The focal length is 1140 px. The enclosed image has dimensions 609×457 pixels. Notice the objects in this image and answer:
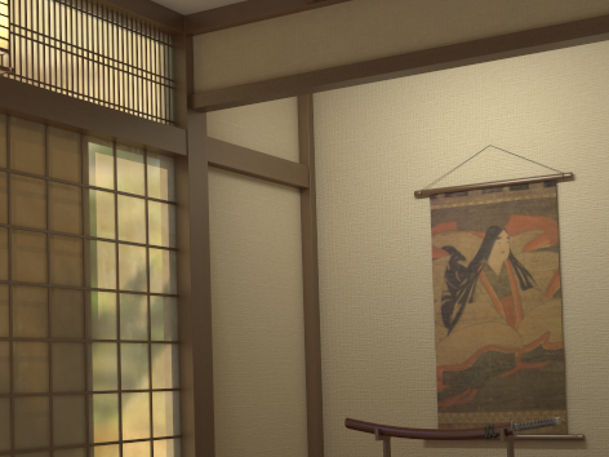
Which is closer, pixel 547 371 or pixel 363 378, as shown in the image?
pixel 547 371

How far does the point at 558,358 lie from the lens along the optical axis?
6.51 m

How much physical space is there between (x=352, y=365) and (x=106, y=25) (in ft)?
8.73

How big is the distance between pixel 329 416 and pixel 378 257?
1048 mm

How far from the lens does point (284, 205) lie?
7182 millimetres

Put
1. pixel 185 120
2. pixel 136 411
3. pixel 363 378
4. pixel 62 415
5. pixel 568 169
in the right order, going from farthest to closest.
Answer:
pixel 363 378, pixel 568 169, pixel 185 120, pixel 136 411, pixel 62 415

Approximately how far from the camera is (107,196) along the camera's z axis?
566 cm

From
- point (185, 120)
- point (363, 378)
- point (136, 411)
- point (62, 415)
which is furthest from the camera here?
point (363, 378)

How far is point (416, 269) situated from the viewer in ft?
23.0

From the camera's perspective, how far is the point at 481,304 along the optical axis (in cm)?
677

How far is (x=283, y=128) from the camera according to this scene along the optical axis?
7.26 metres

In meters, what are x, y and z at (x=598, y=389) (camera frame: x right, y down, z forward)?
(1.62, 0.89, 6.41)

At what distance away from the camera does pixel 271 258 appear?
6.98 m

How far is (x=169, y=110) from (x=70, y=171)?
0.94 metres

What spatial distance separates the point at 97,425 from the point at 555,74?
3.30m

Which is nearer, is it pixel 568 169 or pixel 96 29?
pixel 96 29

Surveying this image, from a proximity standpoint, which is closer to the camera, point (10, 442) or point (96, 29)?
point (10, 442)

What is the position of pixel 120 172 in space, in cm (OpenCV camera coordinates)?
(-93, -28, 577)

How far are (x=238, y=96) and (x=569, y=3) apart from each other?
1.74 meters

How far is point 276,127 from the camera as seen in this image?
7186 mm

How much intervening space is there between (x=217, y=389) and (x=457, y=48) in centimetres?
226

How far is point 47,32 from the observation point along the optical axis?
538 cm

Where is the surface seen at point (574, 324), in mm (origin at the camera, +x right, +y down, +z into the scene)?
(1510, 543, 6512)
